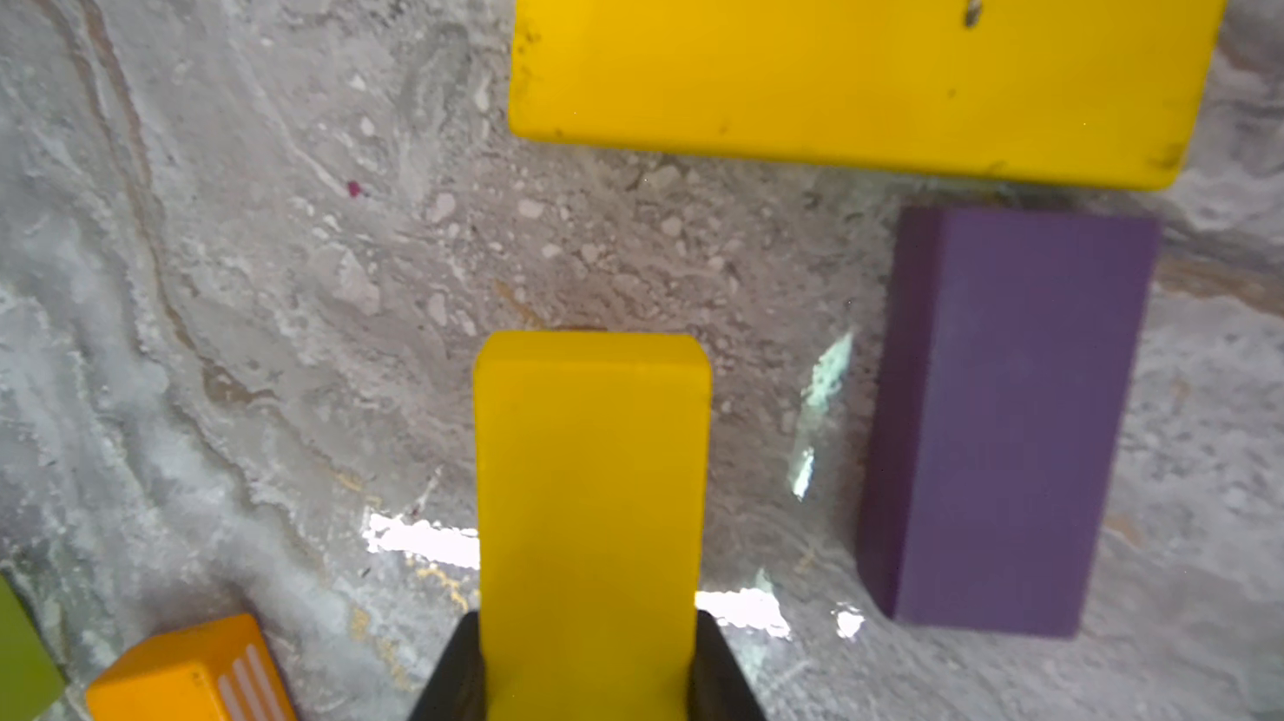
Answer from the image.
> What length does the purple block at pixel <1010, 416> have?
0.059 metres
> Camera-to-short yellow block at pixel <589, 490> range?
0.076 metres
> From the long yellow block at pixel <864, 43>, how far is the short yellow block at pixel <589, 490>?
0.066 metres
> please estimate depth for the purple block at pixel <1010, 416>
0.084 metres
